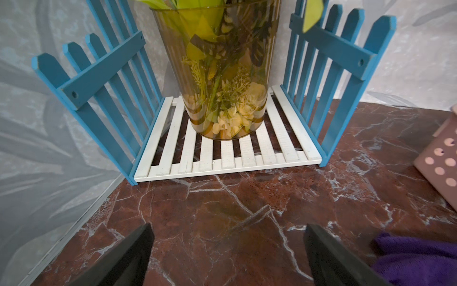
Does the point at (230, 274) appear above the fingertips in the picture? No.
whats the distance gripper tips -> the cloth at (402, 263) About 15.6 cm.
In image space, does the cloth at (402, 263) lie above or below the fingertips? Below.
